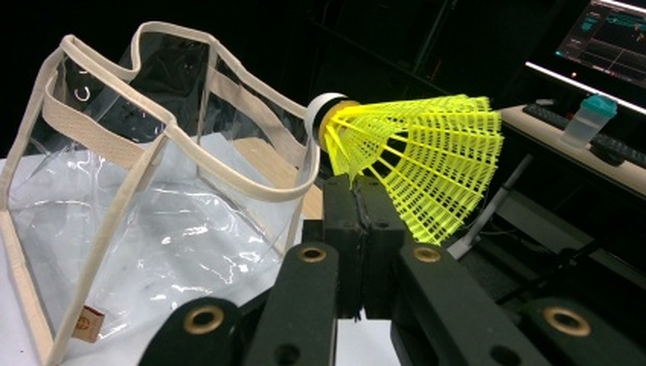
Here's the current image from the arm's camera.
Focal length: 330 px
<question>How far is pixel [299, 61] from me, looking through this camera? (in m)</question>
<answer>1.35 metres</answer>
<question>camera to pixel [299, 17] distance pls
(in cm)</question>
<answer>121 centimetres</answer>
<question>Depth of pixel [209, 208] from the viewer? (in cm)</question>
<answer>45 centimetres</answer>
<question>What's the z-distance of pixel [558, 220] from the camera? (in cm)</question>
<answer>132 centimetres</answer>
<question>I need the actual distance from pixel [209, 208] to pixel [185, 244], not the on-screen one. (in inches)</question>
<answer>3 inches</answer>
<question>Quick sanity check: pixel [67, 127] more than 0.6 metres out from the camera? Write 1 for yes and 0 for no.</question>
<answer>0</answer>
